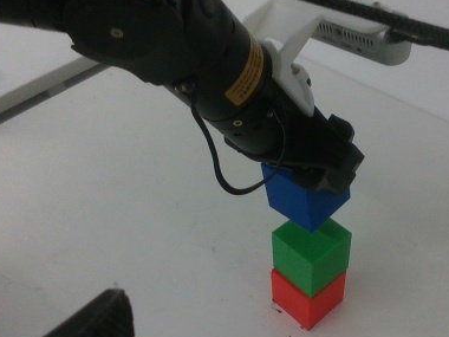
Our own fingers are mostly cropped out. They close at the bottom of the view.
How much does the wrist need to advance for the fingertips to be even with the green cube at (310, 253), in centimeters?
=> 29.8 cm
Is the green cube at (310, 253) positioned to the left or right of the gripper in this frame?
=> right
